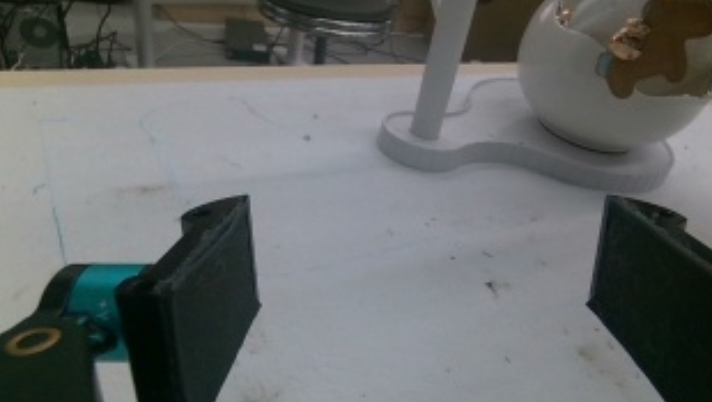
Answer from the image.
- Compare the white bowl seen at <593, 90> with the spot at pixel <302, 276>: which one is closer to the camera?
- The spot at pixel <302, 276>.
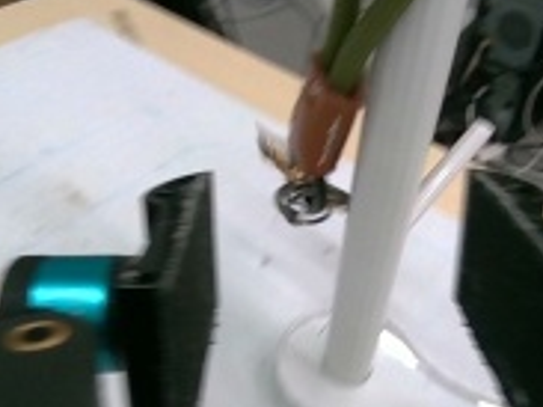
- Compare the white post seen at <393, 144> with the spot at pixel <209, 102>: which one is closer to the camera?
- The white post seen at <393, 144>.
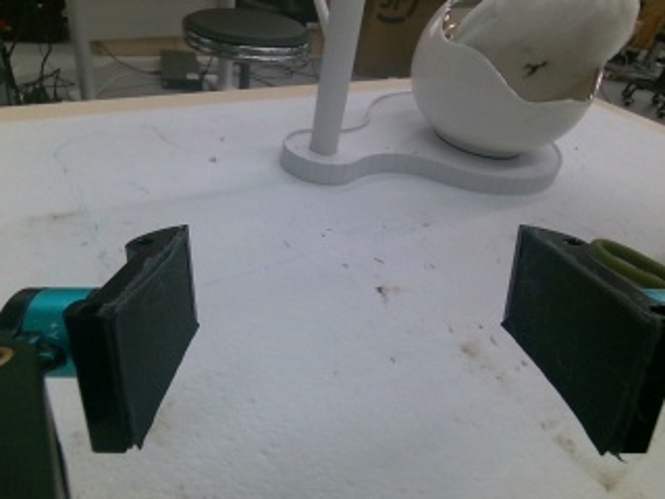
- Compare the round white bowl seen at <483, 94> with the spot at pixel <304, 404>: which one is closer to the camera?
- The spot at pixel <304, 404>.
